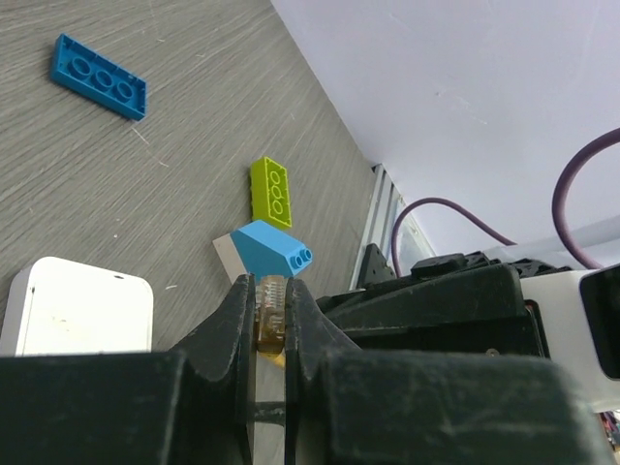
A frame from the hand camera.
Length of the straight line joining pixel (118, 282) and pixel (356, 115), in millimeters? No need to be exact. The actual distance between pixel (118, 282) and pixel (356, 115) is close to 537 mm.
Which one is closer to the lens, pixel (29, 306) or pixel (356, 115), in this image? Pixel (29, 306) and pixel (356, 115) differ in depth, and the closer of them is pixel (29, 306).
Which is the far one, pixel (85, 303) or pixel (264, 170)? Depth comparison of pixel (85, 303) and pixel (264, 170): the farther is pixel (264, 170).
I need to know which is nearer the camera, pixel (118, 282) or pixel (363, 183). Of pixel (118, 282) and pixel (363, 183), the camera is closer to pixel (118, 282).
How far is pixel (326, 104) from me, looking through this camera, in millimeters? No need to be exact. In camera coordinates, pixel (326, 104) has a depth of 630 mm.
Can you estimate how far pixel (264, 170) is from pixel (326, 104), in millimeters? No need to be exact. As the crow flies, pixel (326, 104) to pixel (264, 170) is 288 mm.
